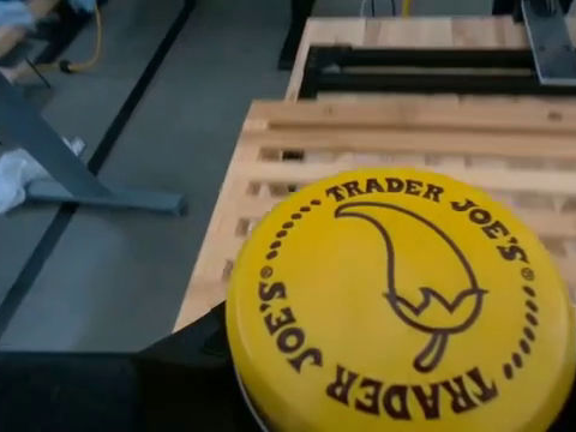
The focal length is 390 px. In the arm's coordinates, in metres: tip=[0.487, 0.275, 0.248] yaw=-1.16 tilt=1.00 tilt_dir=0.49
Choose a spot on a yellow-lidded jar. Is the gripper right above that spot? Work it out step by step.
Yellow-lidded jar: at (397, 299)
Going straight down, the gripper lands at: (358, 288)
Offset right in the image ≈ 0.007 m
Offset up in the image ≈ -0.024 m
Image right, in the arm's axes = (cos(yaw), sin(yaw)) = (cos(-1.16), sin(-1.16)) = (0.399, -0.917)
Image up, in the arm's axes = (-sin(yaw), cos(yaw)) = (0.917, 0.399)
Move = offset right × image right + offset up × image up = 0.007 × (0.399, -0.917) + (-0.024) × (0.917, 0.399) = (-0.019, -0.016) m
Target = tip + move = (0.487, 0.275) + (-0.019, -0.016) = (0.468, 0.259) m
Distance to move = √((-0.019)² + (-0.016)²) = 0.025 m
Lined up (within 0.02 m)? 0.025 ≥ 0.02, so no
